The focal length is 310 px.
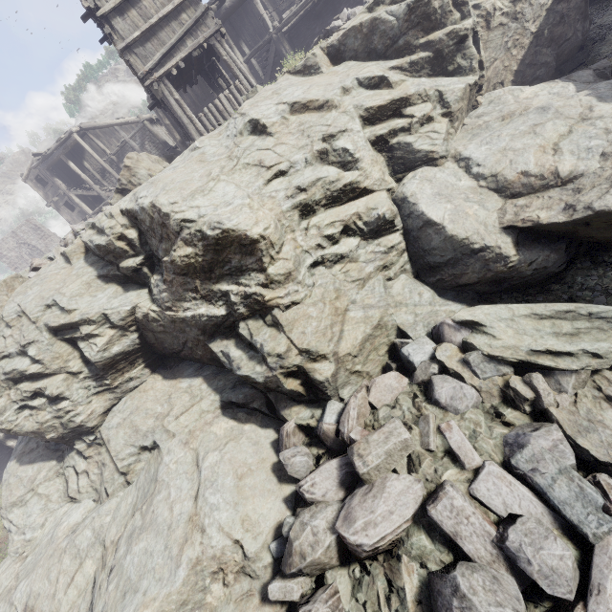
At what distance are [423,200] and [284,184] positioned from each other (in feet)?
10.3

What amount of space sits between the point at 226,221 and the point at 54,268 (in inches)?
246

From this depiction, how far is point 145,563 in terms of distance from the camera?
219 inches

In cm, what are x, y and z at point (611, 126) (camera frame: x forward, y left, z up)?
(598, -597, 350)

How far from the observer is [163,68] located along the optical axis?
12.0 metres

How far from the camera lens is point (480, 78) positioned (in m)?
9.62

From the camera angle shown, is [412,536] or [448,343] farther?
[448,343]

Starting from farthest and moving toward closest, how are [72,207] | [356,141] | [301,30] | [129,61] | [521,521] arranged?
1. [72,207]
2. [301,30]
3. [129,61]
4. [356,141]
5. [521,521]

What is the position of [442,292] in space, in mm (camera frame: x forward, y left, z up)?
(7133, -3176, 323)

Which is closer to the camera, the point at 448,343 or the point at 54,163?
the point at 448,343

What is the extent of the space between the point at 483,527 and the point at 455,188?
640 cm

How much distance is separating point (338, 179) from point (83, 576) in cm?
1077

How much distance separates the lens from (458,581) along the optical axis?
3.53 meters

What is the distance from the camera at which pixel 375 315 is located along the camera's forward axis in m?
6.55

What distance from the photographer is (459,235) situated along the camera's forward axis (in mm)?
6367

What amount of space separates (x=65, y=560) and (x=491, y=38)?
62.1 feet

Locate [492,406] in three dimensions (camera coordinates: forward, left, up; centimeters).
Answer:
(494, -302, -163)

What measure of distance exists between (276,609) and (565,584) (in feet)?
13.5

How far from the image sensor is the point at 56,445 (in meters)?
9.78

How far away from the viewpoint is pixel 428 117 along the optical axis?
25.1ft

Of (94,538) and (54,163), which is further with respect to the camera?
(54,163)

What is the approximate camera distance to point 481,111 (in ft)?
30.9

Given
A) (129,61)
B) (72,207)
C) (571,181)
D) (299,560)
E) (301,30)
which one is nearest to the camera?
(299,560)
